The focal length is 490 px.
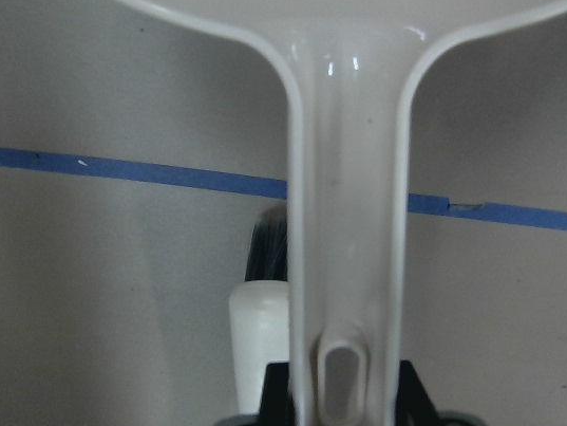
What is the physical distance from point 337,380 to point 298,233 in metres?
0.046

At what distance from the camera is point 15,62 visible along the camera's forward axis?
210 mm

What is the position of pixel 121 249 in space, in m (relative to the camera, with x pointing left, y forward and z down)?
(0.082, 0.254, 0.019)

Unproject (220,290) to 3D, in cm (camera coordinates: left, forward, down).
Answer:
(3.3, 26.1, 4.1)

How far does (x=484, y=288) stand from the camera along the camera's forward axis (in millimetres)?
246

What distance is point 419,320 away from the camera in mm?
260

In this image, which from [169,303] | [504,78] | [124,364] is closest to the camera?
[504,78]

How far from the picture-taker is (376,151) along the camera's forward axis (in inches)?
5.61

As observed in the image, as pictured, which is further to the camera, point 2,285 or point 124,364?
point 124,364

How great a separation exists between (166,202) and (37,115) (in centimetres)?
6.7

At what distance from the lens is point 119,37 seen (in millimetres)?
200

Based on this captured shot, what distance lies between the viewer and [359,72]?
140 millimetres

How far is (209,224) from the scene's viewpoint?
24.1 cm

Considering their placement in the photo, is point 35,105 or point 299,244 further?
point 35,105

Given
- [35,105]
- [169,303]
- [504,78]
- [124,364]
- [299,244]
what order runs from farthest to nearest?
[124,364]
[169,303]
[35,105]
[504,78]
[299,244]

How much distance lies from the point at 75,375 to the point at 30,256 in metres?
0.090

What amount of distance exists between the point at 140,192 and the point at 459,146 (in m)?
0.147

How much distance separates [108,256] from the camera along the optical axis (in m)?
0.257

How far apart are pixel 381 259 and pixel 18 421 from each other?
0.289 meters

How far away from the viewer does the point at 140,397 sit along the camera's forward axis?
31.2 cm

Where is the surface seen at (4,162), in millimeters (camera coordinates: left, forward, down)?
(130, 234, -24)

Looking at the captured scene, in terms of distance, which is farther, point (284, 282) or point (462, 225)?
point (462, 225)
